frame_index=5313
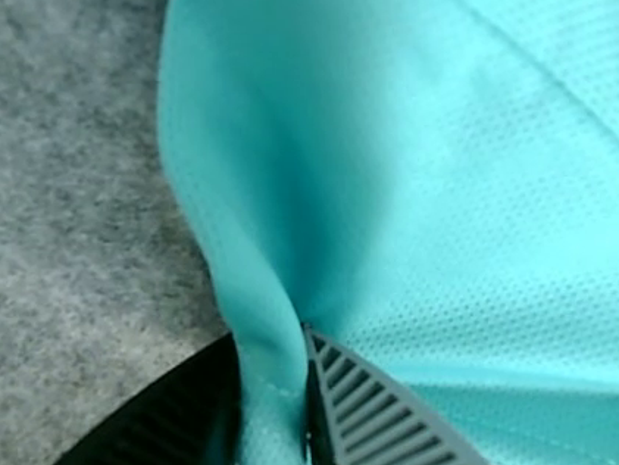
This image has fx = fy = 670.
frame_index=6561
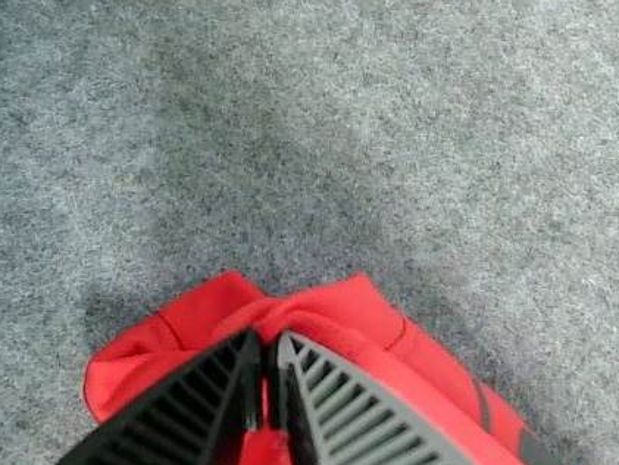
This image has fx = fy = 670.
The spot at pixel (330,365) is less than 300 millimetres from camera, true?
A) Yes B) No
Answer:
A
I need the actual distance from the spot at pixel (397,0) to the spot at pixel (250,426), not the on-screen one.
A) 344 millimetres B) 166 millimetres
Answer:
B
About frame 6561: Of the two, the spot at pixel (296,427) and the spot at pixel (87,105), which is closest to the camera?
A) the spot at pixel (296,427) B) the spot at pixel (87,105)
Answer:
A
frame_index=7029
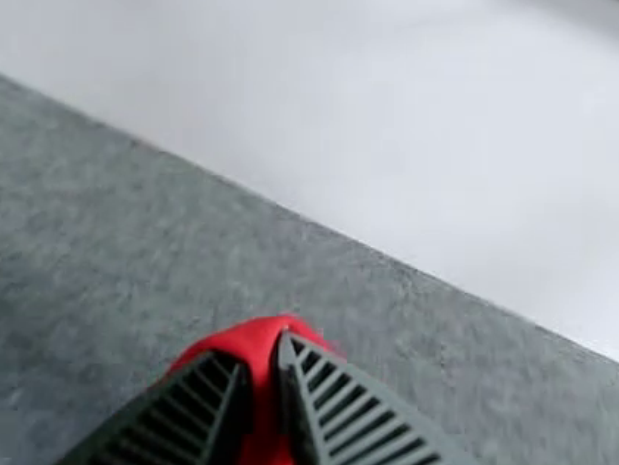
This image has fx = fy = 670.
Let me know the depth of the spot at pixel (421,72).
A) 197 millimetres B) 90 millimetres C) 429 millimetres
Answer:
C
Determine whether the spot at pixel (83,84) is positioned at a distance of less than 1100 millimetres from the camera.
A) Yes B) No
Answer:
A
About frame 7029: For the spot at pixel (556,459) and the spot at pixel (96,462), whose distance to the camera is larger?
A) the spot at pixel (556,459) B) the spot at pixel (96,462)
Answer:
A
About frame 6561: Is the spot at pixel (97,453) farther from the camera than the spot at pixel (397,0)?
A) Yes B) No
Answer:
B
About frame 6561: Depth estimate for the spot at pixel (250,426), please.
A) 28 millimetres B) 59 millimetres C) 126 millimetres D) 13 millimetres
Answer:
C
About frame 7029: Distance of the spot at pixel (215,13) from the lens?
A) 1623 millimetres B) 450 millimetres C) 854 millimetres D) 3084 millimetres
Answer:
B
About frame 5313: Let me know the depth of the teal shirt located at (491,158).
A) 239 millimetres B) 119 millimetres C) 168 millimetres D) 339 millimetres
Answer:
B
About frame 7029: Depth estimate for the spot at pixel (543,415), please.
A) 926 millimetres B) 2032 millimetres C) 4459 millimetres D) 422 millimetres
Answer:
D
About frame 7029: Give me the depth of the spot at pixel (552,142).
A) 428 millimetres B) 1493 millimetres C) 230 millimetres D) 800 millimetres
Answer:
A
